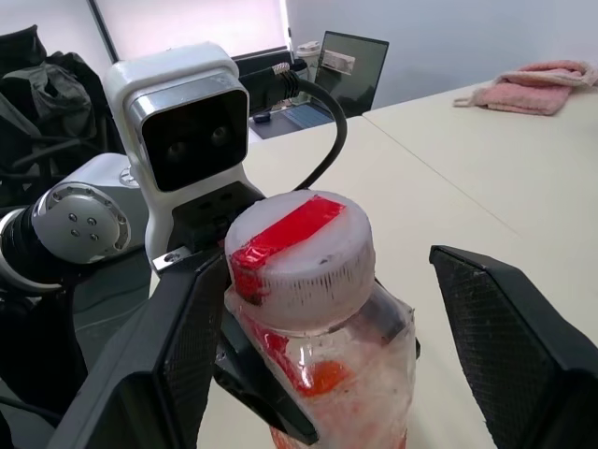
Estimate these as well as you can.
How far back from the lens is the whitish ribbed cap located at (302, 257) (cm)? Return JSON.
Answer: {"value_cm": 8.2}
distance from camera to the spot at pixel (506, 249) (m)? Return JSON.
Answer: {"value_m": 0.354}
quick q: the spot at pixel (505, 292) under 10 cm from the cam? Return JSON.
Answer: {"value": true}
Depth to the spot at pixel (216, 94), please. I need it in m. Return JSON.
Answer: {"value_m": 0.120}
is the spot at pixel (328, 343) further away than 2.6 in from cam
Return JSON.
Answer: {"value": true}
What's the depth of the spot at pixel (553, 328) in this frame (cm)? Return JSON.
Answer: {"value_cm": 6.3}
